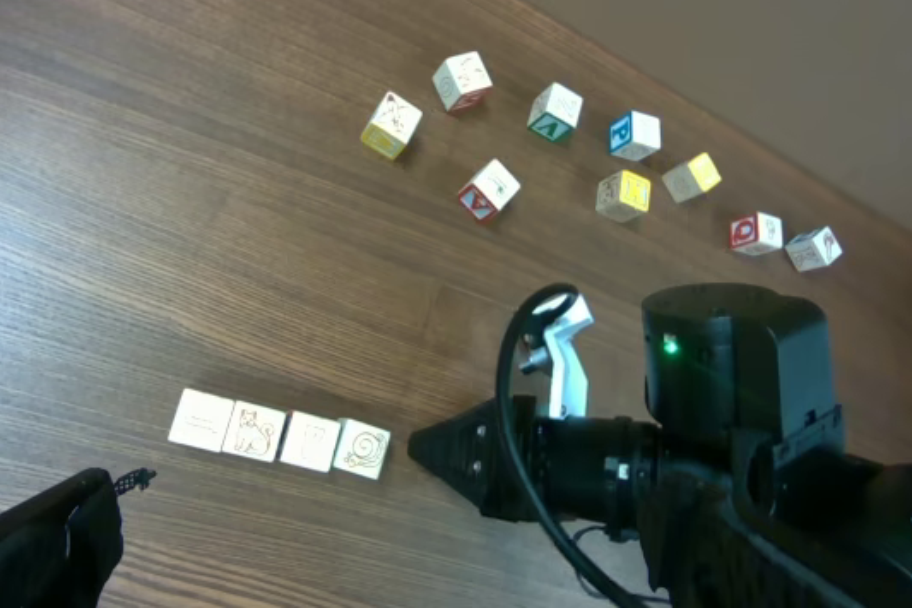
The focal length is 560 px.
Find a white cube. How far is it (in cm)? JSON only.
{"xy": [461, 77], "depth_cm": 41.8}
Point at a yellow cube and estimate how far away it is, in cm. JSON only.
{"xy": [623, 190], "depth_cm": 45.2}
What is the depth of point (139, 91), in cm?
36.4
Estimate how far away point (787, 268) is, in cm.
54.6
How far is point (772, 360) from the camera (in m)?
0.22
